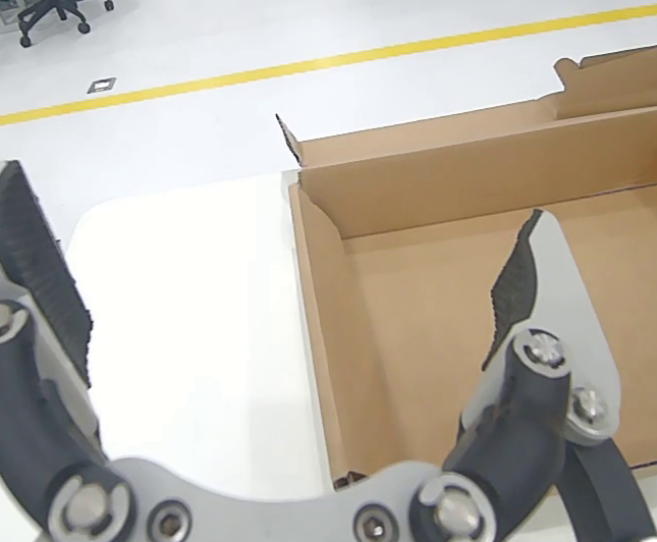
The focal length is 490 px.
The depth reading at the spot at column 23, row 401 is 2.8in.
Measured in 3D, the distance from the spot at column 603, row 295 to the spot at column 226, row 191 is 12.9in.
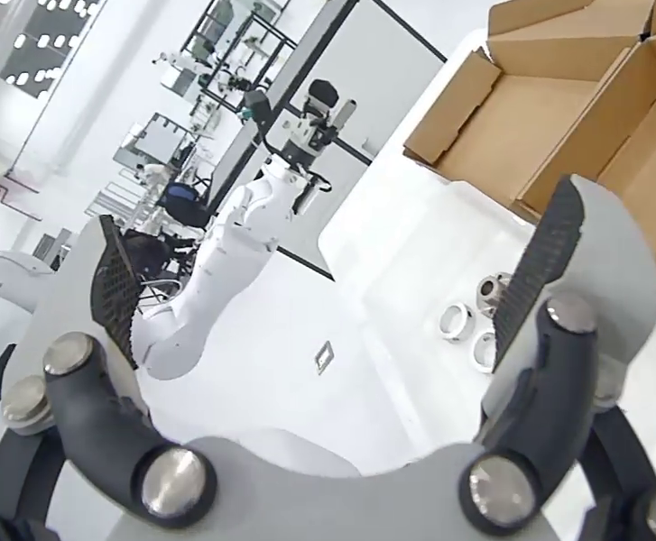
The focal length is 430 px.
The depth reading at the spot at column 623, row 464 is 3.2in.
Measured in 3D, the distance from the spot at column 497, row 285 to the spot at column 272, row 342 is 97.0in.
